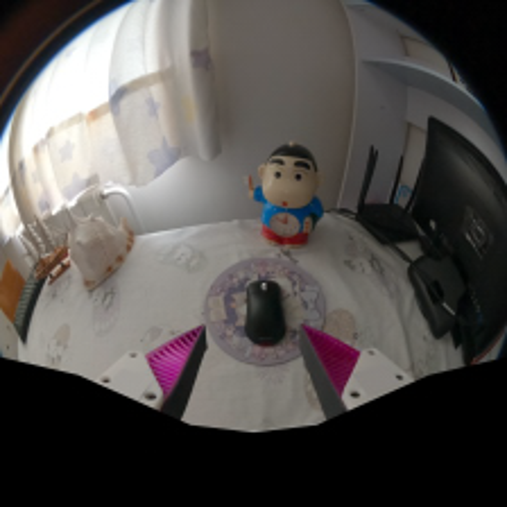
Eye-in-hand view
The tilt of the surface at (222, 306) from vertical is 90°.
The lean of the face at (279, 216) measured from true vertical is 2°.
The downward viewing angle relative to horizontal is 48°.
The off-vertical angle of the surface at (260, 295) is 77°.
